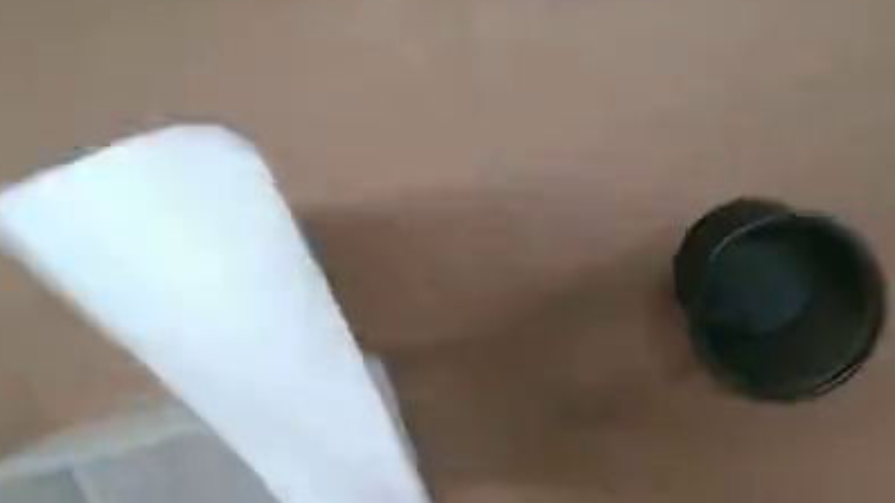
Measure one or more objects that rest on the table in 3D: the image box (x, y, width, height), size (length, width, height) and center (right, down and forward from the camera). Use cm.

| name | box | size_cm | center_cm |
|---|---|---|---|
| black cup | [674, 198, 212, 203] | [8.7, 8.6, 9.7] | [16.0, 1.6, 43.2] |

